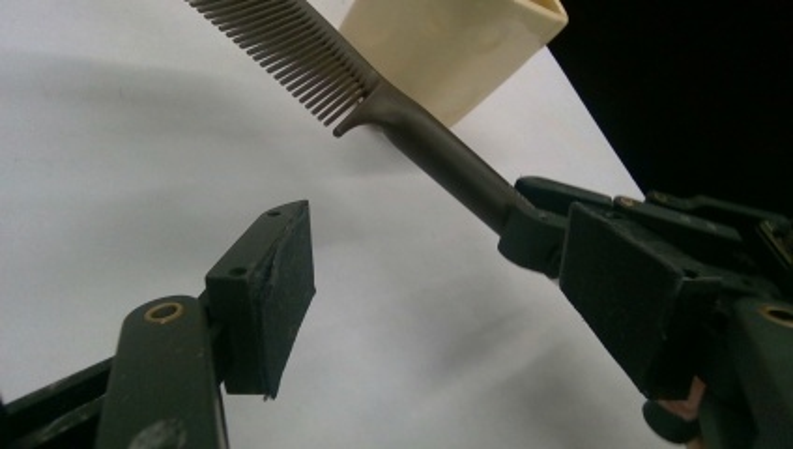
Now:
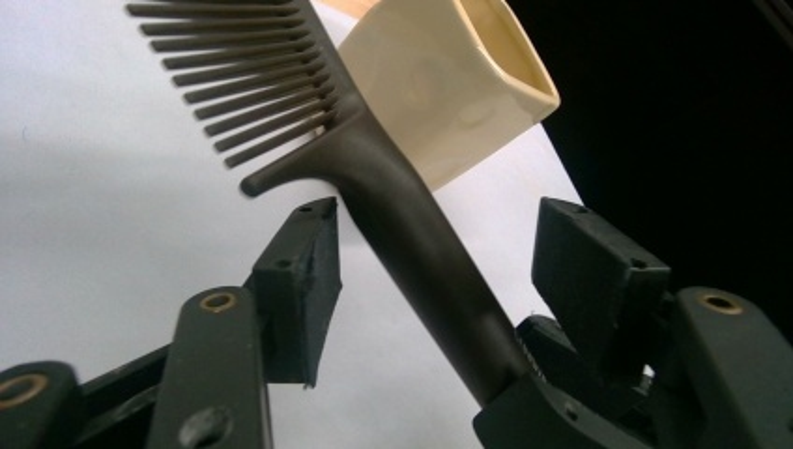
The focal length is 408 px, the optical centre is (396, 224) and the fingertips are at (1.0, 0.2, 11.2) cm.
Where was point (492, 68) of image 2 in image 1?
out of view
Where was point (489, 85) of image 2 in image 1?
[501, 7]
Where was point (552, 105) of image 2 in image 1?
[561, 22]
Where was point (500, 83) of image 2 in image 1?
[511, 3]
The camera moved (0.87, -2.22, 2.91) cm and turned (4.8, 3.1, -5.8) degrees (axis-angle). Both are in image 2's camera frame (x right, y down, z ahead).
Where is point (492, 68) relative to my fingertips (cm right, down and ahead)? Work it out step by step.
In image 1: out of view, so can't triangulate
Estimated depth ≈ 16.4 cm
Right of the camera = (x − centre x) × depth / focal length = (492 − 396) × 16.4 / 408 = 3.9 cm
Down from the camera = (y − centre y) × depth / focal length = (68 − 224) × 16.4 / 408 = -6.3 cm
From the fingertips = (right, down, depth) − fingertips = (3.9, -6.3, 16.4) − (1.0, 0.2, 11.2) = (2.9, -6.5, 5.2) cm
Would closing now pinch that exact spot? no
